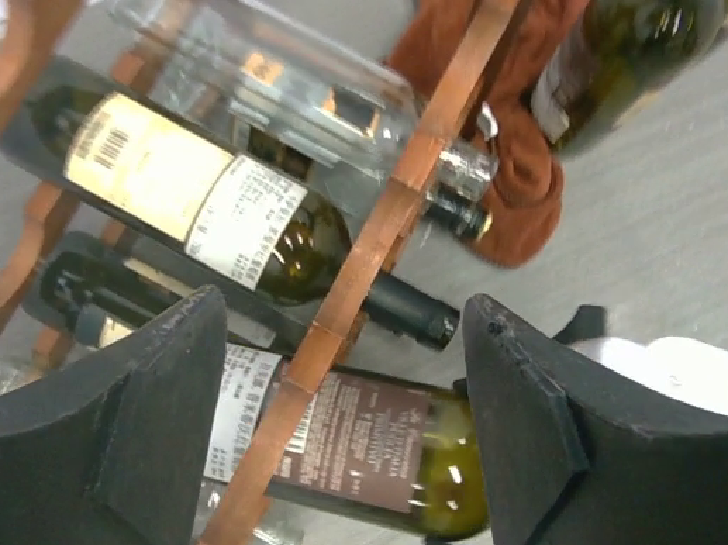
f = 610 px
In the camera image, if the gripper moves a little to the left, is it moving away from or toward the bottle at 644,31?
away from

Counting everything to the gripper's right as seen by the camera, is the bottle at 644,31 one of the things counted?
yes

